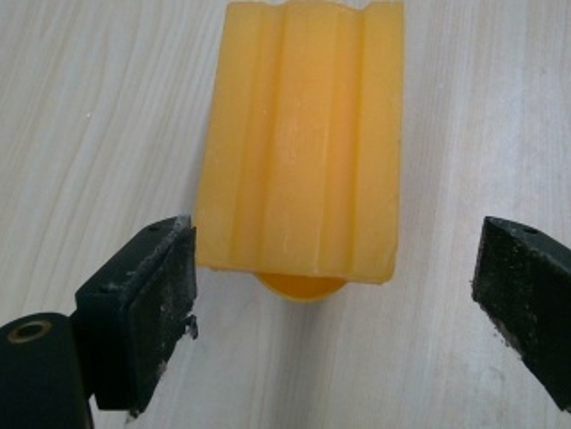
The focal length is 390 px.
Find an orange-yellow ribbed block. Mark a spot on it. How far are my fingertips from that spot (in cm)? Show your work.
Where the fingertips would meet: pixel (334, 240), depth ≈ 11.4 cm
Orange-yellow ribbed block: pixel (297, 215), depth ≈ 13.2 cm
Ahead = object depth − fingertip depth = 13.2 − 11.4 = 1.8 cm
Right of the fingertips ≈ -1.1 cm
Down from the fingertips ≈ -0.7 cm
Total distance = √(ahead² + right² + down²) = √(1.8² + (-1.1)² + (-0.7)²) = 2.2 cm
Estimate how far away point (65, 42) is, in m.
0.267
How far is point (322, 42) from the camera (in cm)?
14.6
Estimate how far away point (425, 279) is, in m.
0.206
